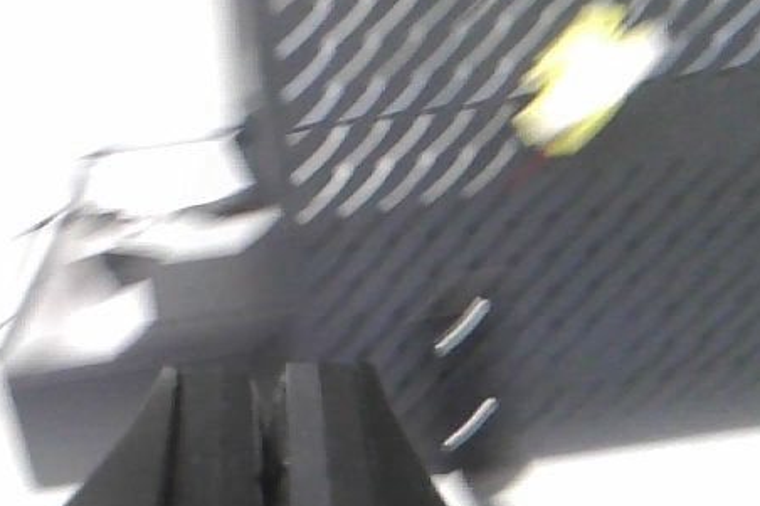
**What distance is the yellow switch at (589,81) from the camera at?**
Looks like 30.6 centimeters.

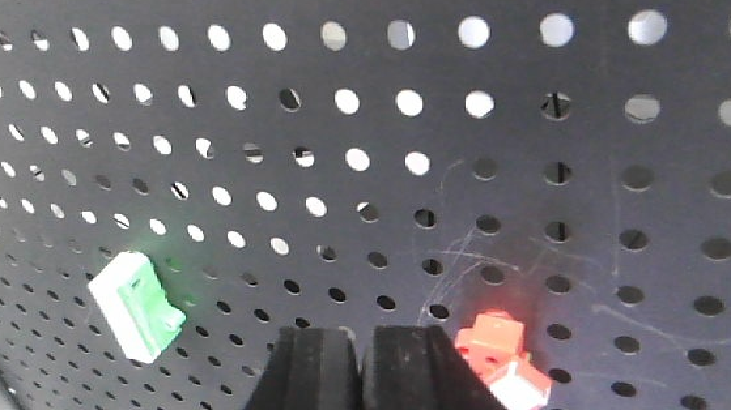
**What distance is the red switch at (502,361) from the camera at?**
Looks like 17.9 centimeters.

